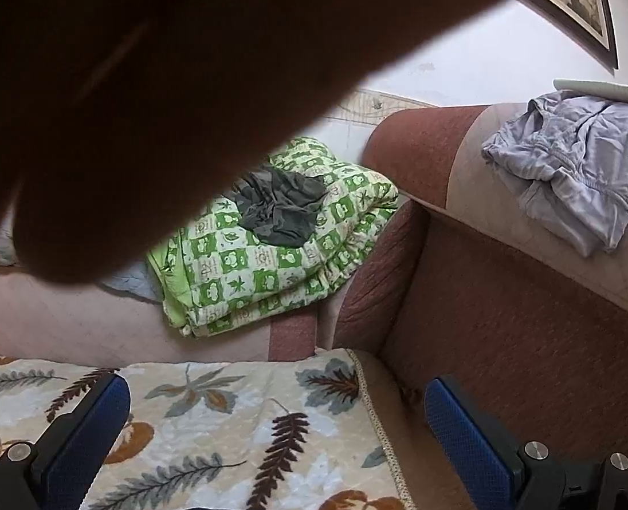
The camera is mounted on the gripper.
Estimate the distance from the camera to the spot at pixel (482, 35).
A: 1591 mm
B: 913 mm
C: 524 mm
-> B
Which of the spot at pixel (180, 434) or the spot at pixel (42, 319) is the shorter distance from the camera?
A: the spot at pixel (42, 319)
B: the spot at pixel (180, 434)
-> B
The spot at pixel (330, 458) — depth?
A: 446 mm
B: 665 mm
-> A
